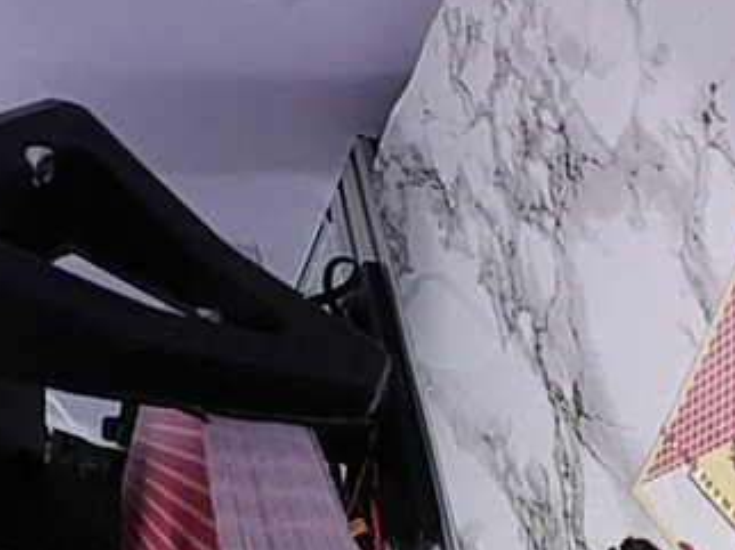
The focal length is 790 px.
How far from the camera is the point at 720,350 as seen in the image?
0.20 meters

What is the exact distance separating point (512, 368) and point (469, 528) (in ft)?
0.25

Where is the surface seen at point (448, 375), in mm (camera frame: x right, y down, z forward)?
(41, 50, 391)

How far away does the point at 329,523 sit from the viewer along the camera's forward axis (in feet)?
0.27

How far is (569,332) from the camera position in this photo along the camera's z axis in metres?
0.30

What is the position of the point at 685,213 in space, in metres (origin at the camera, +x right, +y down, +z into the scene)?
(0.105, -0.019, 0.244)

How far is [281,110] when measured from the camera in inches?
22.67

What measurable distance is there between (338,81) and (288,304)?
47.1 centimetres

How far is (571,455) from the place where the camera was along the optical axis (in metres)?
0.28

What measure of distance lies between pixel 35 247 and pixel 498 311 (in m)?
0.26

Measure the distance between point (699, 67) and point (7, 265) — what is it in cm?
22.9

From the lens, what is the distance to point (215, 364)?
95 millimetres

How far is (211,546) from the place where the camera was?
0.259 ft

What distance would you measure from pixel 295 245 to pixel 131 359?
1.959 feet

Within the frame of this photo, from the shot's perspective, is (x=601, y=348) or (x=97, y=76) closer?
(x=601, y=348)

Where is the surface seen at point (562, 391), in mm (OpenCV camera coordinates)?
(76, 46, 297)

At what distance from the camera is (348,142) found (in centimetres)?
60.7

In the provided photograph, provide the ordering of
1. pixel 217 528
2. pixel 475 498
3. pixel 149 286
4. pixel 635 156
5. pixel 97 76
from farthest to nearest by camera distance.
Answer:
1. pixel 97 76
2. pixel 475 498
3. pixel 635 156
4. pixel 149 286
5. pixel 217 528

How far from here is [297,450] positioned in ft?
0.31

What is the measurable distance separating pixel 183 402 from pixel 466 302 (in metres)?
0.30

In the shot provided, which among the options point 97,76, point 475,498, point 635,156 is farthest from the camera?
point 97,76

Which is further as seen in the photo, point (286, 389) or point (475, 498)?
point (475, 498)
